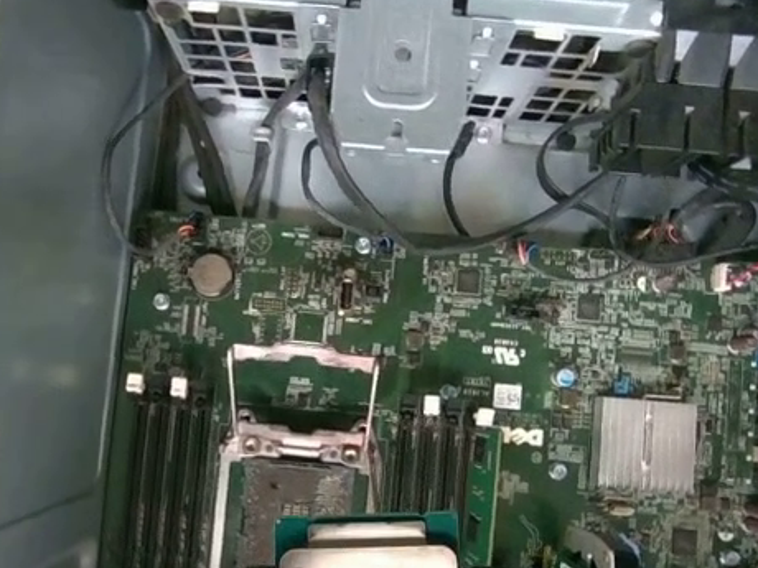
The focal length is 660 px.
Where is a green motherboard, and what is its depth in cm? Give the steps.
Pixel: (547, 404)
Opposite edges: (113, 431), (753, 465)
Size in pixels = sqrt((753 - 113)^2 + (465 - 431)^2) = 641 px
Real size: about 30.2 cm
Distance from the camera = focal length * real size / size in pixels = 660 * 30.2 / 641 = 31.1 cm
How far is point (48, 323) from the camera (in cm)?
24.2
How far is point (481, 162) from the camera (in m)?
0.330
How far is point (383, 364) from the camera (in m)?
0.310
